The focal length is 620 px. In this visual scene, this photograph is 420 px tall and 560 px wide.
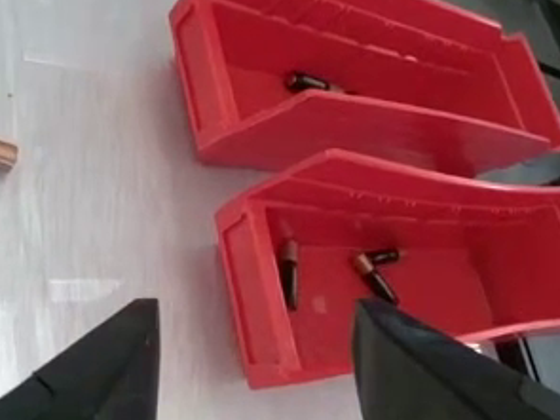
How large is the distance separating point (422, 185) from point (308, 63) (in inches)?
5.98

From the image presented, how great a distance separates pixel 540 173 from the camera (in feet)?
9.955

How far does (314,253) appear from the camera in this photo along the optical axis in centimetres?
41.0

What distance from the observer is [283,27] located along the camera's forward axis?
41.0 cm

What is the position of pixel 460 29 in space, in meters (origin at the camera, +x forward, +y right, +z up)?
(0.478, 0.131, 0.133)

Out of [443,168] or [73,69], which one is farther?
[443,168]

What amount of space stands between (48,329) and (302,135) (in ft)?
0.570

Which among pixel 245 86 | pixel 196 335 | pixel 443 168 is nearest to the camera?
pixel 196 335

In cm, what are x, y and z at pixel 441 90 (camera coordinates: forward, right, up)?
(55.3, 13.6, 10.3)

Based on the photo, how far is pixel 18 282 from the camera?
0.272 metres

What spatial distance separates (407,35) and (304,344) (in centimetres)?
23.9

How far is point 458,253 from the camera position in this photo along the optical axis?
521 millimetres

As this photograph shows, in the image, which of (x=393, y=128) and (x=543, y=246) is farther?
(x=543, y=246)

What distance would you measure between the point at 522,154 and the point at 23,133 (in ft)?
1.214

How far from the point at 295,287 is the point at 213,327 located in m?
0.065

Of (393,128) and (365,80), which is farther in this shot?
(365,80)

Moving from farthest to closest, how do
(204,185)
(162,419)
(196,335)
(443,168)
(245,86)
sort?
(443,168), (245,86), (204,185), (196,335), (162,419)

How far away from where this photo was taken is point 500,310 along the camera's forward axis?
0.515 meters

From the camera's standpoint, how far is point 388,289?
429mm

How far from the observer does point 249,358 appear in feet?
1.010

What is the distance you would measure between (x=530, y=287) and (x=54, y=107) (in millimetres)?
378

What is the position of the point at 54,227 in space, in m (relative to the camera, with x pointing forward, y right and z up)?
(0.295, -0.113, -0.008)

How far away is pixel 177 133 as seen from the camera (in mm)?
376
